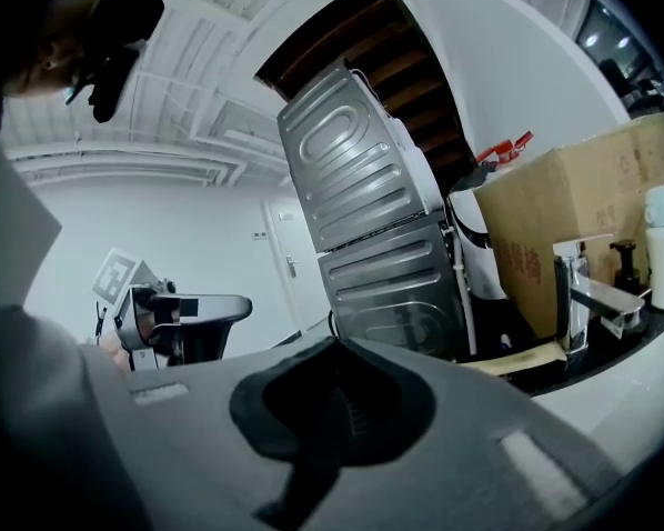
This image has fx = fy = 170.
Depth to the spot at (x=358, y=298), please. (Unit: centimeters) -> Around 67.2cm
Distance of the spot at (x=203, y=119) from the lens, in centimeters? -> Around 94.6cm
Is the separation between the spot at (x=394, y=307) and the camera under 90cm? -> Yes
